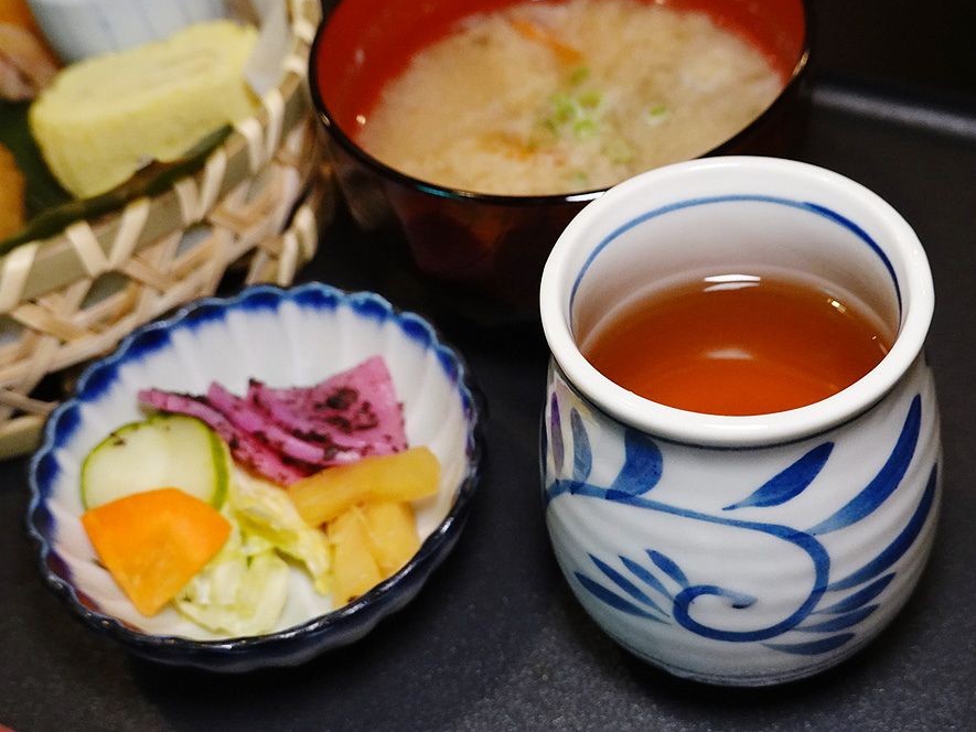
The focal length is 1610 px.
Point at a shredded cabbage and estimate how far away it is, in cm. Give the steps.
Location: (254, 561)
Opposite edges: (216, 632), (288, 498)
Apparent size = sqrt((288 - 216)**2 + (632 - 498)**2) = 152 px
Actual size ~ 3.0 cm
Distance from the camera = focal length * actual size / apparent size = 1610 * 3.0 / 152 = 31.8 cm
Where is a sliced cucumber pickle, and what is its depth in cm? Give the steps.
Location: (157, 461)
Opposite edges: (83, 469), (226, 453)
Apparent size = sqrt((226 - 83)**2 + (469 - 453)**2) = 144 px
Actual size ~ 3.0 cm
Distance from the camera = focal length * actual size / apparent size = 1610 * 3.0 / 144 = 33.5 cm
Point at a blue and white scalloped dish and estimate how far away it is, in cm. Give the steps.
Location: (231, 362)
Opposite edges: (41, 564), (454, 352)
Apparent size = sqrt((454 - 41)**2 + (564 - 352)**2) = 464 px
Actual size ~ 9.8 cm
Distance from the camera = focal length * actual size / apparent size = 1610 * 9.8 / 464 = 34.0 cm
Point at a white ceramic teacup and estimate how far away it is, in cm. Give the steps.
Location: (739, 486)
Opposite edges: (735, 157), (748, 685)
Apparent size = sqrt((748 - 735)**2 + (685 - 157)**2) = 528 px
Actual size ~ 8.6 cm
Distance from the camera = focal length * actual size / apparent size = 1610 * 8.6 / 528 = 26.2 cm
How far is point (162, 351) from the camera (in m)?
0.349
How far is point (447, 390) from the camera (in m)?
0.338
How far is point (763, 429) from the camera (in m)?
0.242
